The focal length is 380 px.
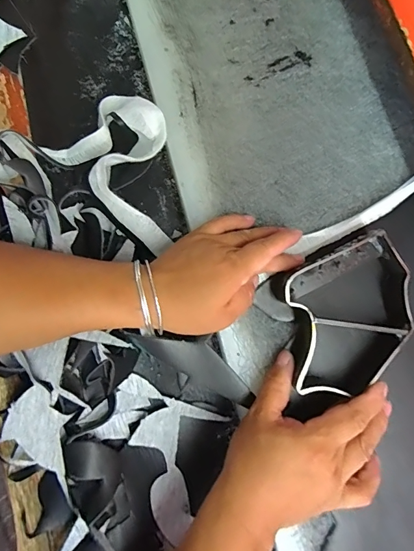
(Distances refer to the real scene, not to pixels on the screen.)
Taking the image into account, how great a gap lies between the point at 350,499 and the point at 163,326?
0.201 meters

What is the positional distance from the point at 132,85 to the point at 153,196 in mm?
135

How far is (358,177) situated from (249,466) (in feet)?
0.908

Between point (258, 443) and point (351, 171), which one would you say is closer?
point (258, 443)

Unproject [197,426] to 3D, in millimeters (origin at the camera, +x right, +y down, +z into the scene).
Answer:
(-12, 141, 396)

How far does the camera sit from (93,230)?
14.57 inches

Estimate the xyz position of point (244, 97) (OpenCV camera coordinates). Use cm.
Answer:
(4.0, -19.0, 37.5)

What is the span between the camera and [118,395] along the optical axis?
0.381 meters

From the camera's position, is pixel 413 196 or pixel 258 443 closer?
pixel 258 443

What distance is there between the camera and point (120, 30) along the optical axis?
0.397m

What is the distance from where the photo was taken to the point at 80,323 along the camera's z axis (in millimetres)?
304

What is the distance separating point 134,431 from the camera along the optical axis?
0.378 m

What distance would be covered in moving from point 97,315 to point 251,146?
0.223 m

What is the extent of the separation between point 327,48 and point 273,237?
0.227m

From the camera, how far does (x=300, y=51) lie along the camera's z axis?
37.8 cm

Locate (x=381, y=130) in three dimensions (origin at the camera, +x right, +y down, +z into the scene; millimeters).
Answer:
(179, -152, 384)

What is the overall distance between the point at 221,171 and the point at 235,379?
19.9 centimetres

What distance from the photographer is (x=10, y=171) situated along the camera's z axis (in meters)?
0.357

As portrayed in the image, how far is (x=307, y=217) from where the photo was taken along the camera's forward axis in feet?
1.240

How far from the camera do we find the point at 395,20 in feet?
1.054
